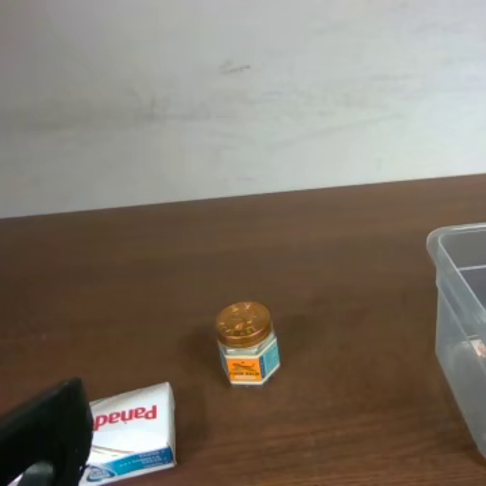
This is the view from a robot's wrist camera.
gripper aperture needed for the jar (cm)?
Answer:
3.9
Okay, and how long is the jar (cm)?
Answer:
5.8
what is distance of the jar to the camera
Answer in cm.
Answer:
29.8
